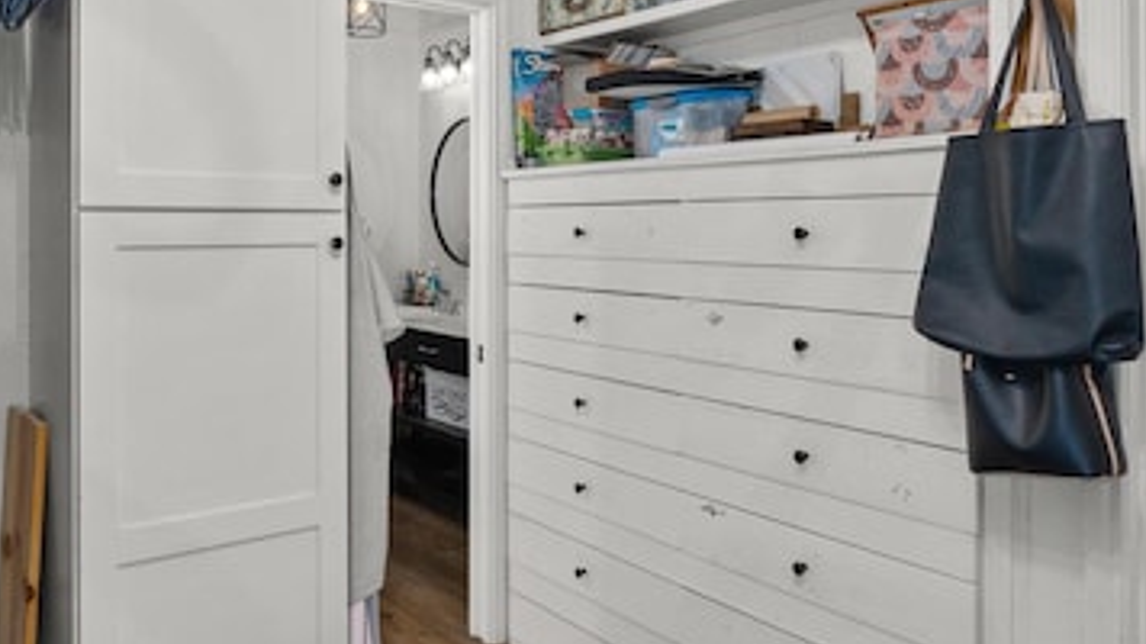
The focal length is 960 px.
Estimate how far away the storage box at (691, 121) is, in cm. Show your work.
Edge pixels: (633, 130), (751, 105)
True span: about 32.6 cm
Apparent span = sqrt((751 - 633)^2 + (130 - 105)^2) = 121 px
Depth = focal length * true span / apparent span = 960 * 32.6 / 121 = 258.6 cm
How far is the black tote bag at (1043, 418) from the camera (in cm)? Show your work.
Edge pixels: (965, 419), (1119, 419)
True span: about 24.3 cm
Apparent span = 1119 - 965 = 154 px
Depth = focal length * true span / apparent span = 960 * 24.3 / 154 = 151.5 cm
